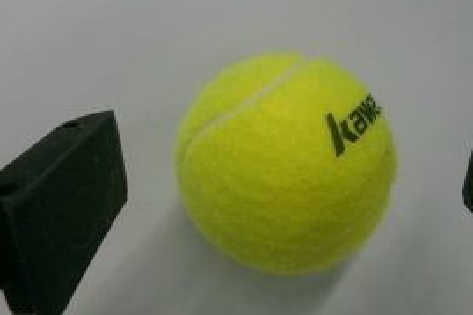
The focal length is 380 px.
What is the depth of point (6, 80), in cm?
15.1
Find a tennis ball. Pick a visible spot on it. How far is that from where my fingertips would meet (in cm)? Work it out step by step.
Where the fingertips would meet: at (287, 145), depth ≈ 10.8 cm
Tennis ball: at (287, 162), depth ≈ 8.8 cm
Ahead = object depth - fingertip depth = 8.8 - 10.8 = -2.0 cm
Right of the fingertips ≈ -0.1 cm
Down from the fingertips ≈ 0.5 cm
Straight-line distance = sqrt(ahead^2 + right^2 + down^2) = sqrt((-2.0)^2 + (-0.1)^2 + 0.5^2) = 2.1 cm
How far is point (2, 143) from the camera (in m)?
0.142
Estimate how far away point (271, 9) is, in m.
0.180
